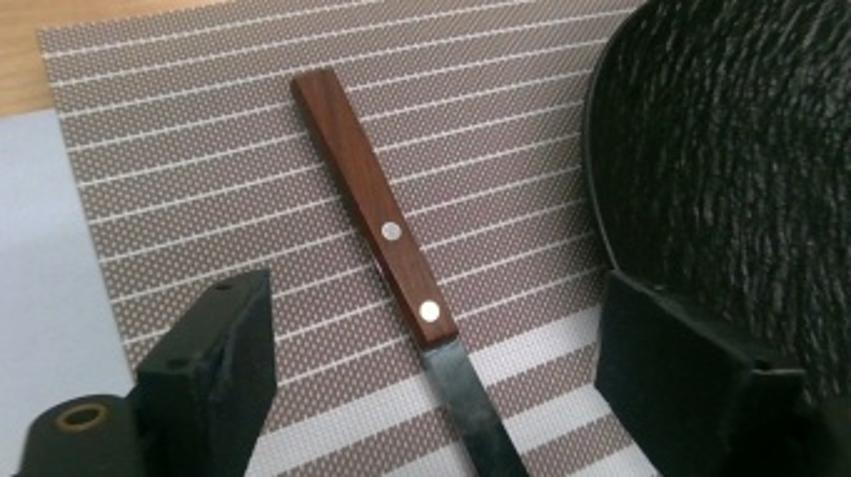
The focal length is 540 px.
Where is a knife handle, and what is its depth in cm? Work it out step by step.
Location: (340, 136)
Edge pixels: (308, 73), (443, 344)
Span in the image = √((443 - 308)² + (344 - 73)²) = 303 px
Real span ≈ 9.9 cm
Depth = focal length × real span / span in the image = 540 × 9.9 / 303 = 17.6 cm
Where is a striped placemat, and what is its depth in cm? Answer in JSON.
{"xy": [203, 181], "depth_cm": 17.2}
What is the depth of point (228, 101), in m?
0.183
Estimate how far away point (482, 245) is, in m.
0.184
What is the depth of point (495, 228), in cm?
18.7
